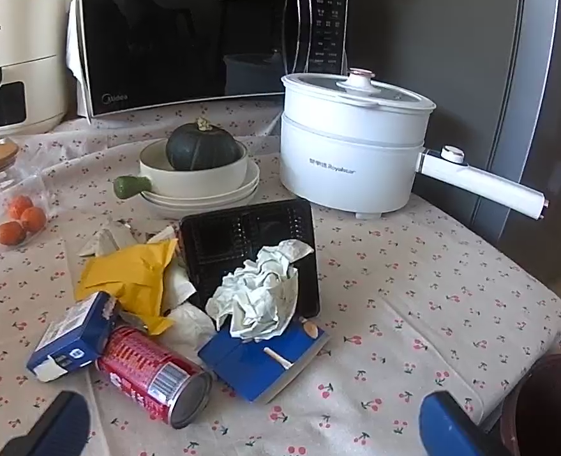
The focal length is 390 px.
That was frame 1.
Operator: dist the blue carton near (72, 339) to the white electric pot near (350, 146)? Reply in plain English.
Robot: I'd say 0.403 m.
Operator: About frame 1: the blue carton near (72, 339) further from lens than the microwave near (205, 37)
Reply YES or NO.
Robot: NO
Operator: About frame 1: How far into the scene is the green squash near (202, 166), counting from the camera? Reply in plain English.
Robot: Its depth is about 0.507 m.
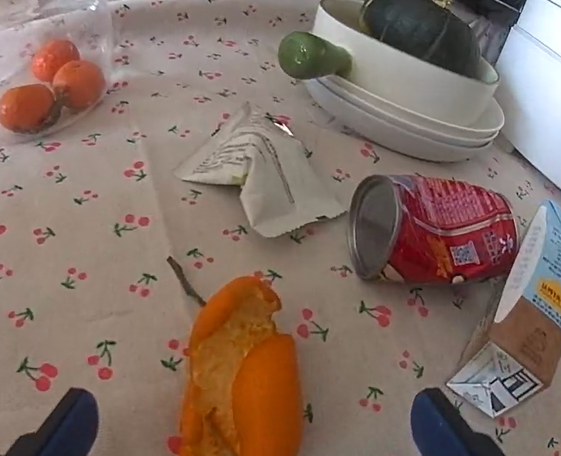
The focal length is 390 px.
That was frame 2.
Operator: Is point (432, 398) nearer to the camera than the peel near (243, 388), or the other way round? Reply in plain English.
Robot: Point (432, 398) is in front.
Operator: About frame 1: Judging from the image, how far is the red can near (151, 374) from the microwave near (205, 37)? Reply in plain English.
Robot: I get 0.514 m.
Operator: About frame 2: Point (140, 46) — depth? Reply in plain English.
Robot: I'd estimate 0.317 m.
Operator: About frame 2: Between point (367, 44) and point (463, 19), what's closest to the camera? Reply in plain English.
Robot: The closer one is point (367, 44).
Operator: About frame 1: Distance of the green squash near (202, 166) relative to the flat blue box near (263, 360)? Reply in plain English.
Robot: The distance is about 0.292 m.
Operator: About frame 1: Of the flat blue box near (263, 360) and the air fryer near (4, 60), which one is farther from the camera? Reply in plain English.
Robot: The air fryer is the farther one.
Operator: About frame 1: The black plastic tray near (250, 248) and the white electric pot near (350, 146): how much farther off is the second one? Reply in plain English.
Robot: Something like 0.162 m.
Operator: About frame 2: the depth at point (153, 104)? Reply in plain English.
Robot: Approximately 0.259 m.
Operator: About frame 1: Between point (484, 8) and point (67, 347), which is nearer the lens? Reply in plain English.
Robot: It's point (67, 347).
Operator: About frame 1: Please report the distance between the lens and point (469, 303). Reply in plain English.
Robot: That's 0.414 m.
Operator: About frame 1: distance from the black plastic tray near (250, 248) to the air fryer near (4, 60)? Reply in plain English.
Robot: That's roughly 0.536 m.
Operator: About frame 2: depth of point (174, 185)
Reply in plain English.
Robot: It's 0.208 m away.
